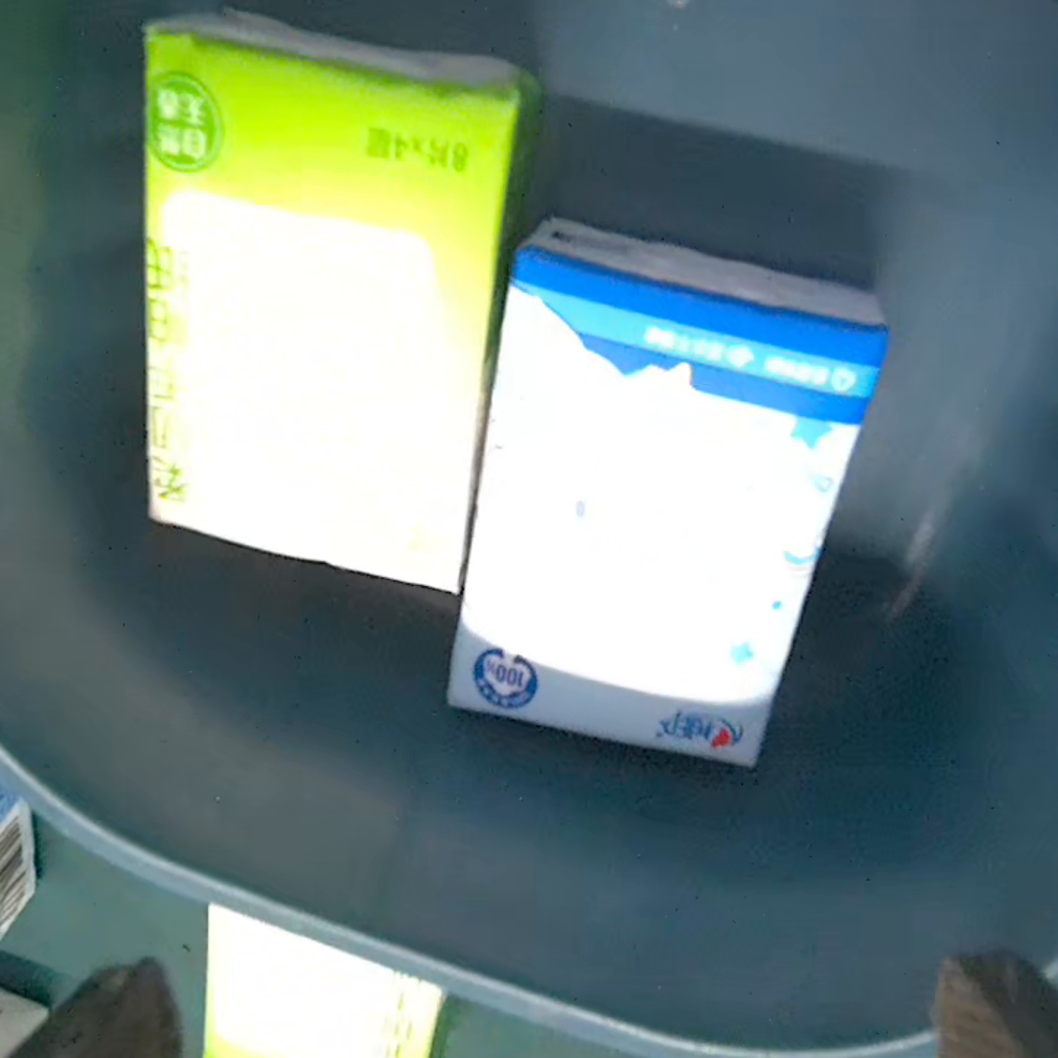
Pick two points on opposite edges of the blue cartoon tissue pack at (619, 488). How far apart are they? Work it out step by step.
Real size ~ 5.2 cm
Edge pixels: (483, 457), (824, 537)
Apparent size = sqrt((824 - 483)**2 + (537 - 457)**2) = 350 px
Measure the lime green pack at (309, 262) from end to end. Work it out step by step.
Real size ~ 7.1 cm
Edge pixels: (264, 548), (344, 41)
Apparent size = sqrt((344 - 264)**2 + (548 - 41)**2) = 513 px
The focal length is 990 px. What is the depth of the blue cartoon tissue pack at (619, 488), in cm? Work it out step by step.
Distance = focal length * real size / apparent size = 990 * 5.2 / 350 = 14.7 cm
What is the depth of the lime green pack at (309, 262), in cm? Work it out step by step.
Distance = focal length * real size / apparent size = 990 * 7.1 / 513 = 13.7 cm
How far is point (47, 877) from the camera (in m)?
0.246
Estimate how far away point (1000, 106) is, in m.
0.141
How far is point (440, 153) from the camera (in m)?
0.132
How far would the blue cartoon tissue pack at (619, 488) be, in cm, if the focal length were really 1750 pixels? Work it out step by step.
Distance = focal length * real size / apparent size = 1750 * 5.2 / 350 = 26.0 cm
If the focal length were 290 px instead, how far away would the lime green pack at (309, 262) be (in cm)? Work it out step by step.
Distance = focal length * real size / apparent size = 290 * 7.1 / 513 = 4.0 cm
